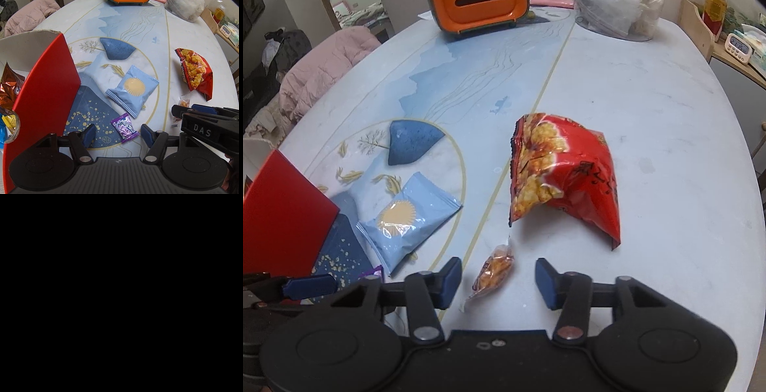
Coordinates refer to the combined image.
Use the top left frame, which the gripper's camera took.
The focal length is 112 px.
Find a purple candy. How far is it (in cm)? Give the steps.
Location: (125, 127)
Endpoints: (118, 117), (131, 139)
Size in the image = √((131 − 118)² + (139 − 117)²) = 26 px
Actual size ≈ 3.8 cm
Distance from the camera = focal length × actual size / size in the image = 112 × 3.8 / 26 = 16.4 cm
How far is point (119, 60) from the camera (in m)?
0.219
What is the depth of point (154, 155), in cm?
6.3
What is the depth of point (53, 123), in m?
0.126
